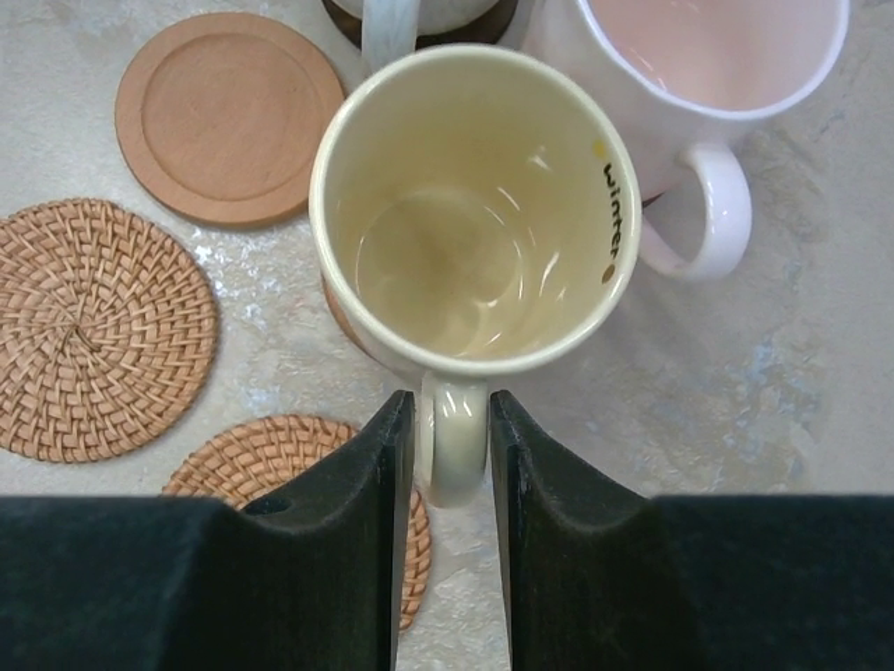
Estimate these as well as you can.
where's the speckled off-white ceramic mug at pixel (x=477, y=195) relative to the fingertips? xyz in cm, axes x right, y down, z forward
0.8, -6.4, 2.9
